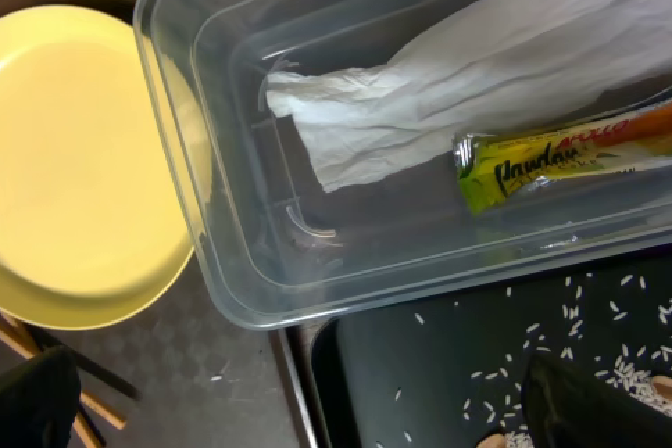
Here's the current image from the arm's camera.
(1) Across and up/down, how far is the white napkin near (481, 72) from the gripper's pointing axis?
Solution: Go 8.9 cm to the right and 4.8 cm up.
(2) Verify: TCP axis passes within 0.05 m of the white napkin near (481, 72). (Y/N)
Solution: N
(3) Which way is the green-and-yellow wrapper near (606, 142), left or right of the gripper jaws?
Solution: Right!
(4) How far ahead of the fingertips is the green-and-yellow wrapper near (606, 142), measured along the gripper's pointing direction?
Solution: Roughly 13.3 cm.
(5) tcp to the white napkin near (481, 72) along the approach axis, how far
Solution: 15.6 cm in the pointing direction.
